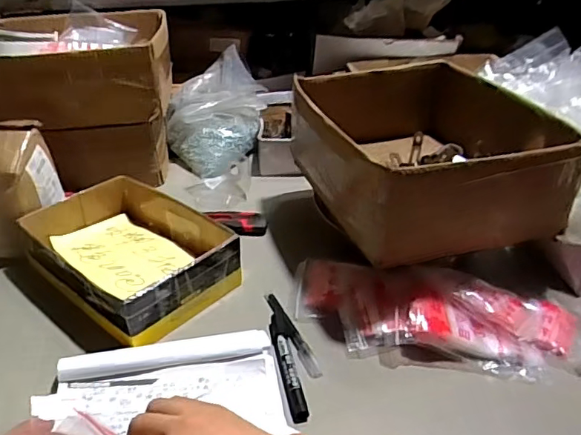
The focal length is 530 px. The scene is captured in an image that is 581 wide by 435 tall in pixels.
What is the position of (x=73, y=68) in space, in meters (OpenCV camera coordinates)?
(-0.309, -0.211, 0.719)

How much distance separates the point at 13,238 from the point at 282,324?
1.184 feet

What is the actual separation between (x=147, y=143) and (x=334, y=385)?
499 millimetres

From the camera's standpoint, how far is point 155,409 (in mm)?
417

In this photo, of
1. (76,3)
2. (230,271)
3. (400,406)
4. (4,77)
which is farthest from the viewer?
(76,3)

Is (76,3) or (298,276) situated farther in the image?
(76,3)

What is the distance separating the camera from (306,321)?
603 mm

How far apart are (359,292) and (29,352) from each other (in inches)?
14.72

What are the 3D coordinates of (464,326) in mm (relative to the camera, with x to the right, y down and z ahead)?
(178, 113, 567)

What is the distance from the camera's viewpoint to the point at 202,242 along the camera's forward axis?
26.90 inches

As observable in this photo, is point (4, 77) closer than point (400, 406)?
No

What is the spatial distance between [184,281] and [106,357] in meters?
0.112

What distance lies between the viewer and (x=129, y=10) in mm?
911

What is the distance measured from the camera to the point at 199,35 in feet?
3.517

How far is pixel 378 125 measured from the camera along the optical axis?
2.661 feet

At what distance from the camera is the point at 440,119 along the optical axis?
79.8cm

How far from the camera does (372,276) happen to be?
62.2 centimetres

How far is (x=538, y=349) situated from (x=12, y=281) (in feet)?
2.020

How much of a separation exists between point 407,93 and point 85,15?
57.5 cm

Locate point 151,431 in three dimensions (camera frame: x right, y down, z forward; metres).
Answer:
(-0.107, 0.165, 0.398)

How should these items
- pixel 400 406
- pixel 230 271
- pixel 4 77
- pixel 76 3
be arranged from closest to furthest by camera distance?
pixel 400 406 → pixel 230 271 → pixel 4 77 → pixel 76 3

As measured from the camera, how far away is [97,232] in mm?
722

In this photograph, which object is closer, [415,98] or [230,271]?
[230,271]
